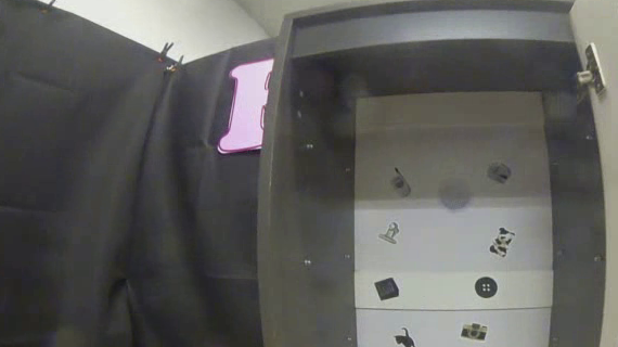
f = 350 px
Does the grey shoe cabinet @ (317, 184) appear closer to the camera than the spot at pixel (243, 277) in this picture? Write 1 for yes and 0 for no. 1
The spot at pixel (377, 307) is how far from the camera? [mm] 560 mm
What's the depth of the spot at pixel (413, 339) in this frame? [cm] 52 cm
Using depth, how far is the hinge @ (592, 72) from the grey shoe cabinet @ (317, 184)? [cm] 37 cm
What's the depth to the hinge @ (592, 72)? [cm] 26 cm
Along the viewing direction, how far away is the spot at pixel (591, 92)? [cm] 28 cm
